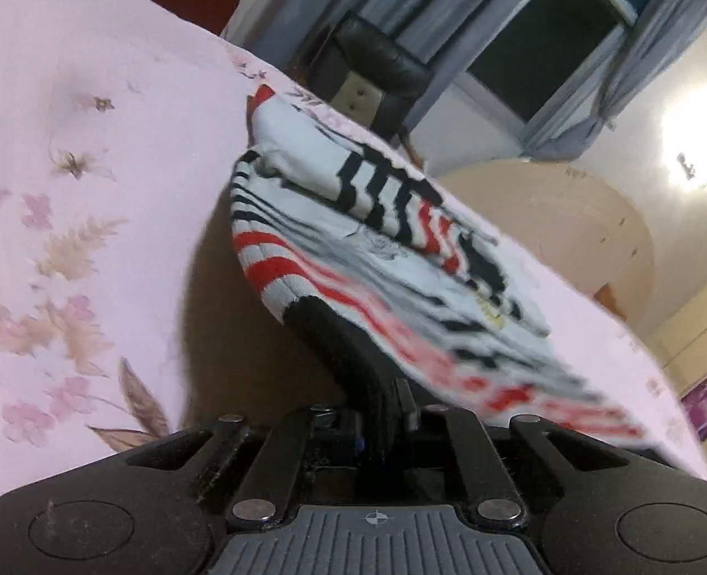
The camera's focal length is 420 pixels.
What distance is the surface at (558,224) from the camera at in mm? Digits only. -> 2074
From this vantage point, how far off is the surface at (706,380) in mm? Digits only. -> 2192
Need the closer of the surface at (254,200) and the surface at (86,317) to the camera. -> surface at (86,317)
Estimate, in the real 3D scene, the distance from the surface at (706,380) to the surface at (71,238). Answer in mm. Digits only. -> 3426
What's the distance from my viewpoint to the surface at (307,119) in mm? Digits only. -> 481
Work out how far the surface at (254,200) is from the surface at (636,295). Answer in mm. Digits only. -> 2886
